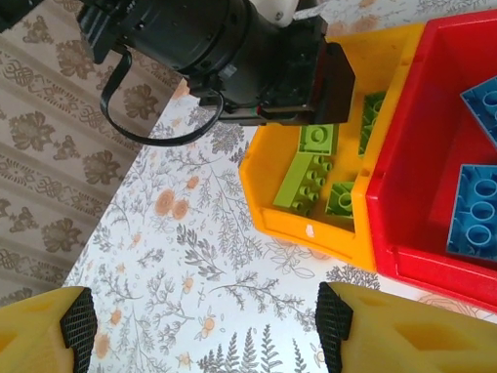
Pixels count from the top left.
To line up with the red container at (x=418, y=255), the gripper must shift right.
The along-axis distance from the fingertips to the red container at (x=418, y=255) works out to 11.8 centimeters.
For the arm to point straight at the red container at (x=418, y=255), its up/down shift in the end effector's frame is 8.4 centimeters down.
